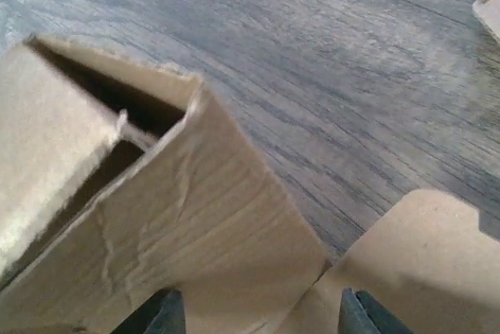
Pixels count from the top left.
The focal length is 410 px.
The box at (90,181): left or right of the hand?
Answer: left
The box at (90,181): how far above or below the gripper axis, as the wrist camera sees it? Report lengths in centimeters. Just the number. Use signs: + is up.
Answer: 4.4
